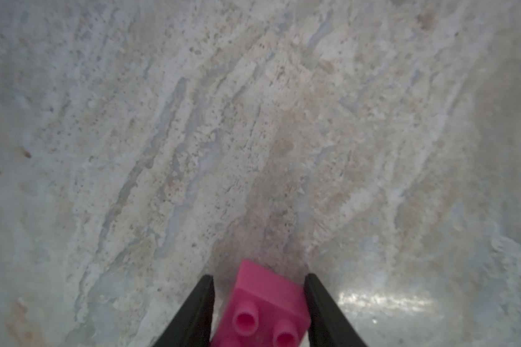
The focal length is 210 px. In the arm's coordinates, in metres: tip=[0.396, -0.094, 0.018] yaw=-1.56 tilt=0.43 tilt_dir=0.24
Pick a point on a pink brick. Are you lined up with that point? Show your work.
Pink brick: pixel (265, 316)
Where the gripper would land: (259, 281)
Offset right in the image ≈ 0.003 m
Offset up in the image ≈ -0.001 m
Image right, in the arm's axes = (cos(yaw), sin(yaw)) = (cos(-1.56), sin(-1.56)) = (0.011, -1.000)
Image up, in the arm's axes = (-sin(yaw), cos(yaw)) = (1.000, 0.011)
Move = offset right × image right + offset up × image up = 0.003 × (0.011, -1.000) + (-0.001) × (1.000, 0.011) = (-0.001, -0.003) m
Target = tip + move = (0.396, -0.094) + (-0.001, -0.003) = (0.395, -0.097) m
Distance to move = √((-0.001)² + (-0.003)²) = 0.003 m
Lined up (within 0.02 m)? 0.003 < 0.02, so yes
